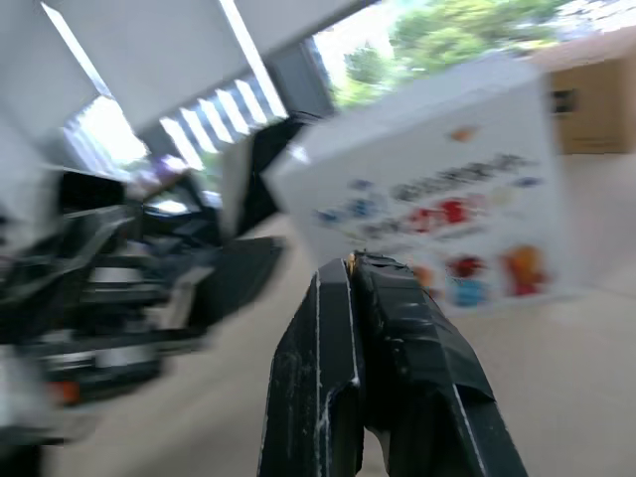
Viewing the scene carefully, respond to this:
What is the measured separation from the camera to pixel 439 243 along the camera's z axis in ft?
0.757

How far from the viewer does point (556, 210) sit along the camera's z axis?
20.6 centimetres

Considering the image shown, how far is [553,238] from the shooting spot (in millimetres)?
214

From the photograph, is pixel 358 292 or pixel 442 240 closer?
pixel 358 292

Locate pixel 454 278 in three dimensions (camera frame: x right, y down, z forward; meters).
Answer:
(0.087, 0.025, 0.239)

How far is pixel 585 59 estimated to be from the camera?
0.339m

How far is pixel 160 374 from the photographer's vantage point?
0.169 m

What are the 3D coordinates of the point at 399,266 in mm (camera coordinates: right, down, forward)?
(19, 6, 84)

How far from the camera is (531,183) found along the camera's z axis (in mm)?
202

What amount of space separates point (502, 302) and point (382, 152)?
0.120m

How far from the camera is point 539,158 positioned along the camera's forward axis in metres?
0.196

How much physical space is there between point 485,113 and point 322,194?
9.8cm

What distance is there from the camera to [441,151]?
207 millimetres

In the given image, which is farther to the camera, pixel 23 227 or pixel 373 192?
pixel 373 192

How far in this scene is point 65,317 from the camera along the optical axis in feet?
0.508

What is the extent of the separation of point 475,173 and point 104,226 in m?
0.186

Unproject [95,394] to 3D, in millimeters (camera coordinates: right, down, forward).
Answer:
(-86, 61, 153)

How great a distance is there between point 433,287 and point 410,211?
55 millimetres

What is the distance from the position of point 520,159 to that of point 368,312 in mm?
169

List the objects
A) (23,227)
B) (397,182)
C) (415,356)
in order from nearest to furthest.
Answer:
(415,356), (23,227), (397,182)

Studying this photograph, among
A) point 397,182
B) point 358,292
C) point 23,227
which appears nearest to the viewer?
point 358,292

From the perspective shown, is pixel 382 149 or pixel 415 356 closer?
pixel 415 356
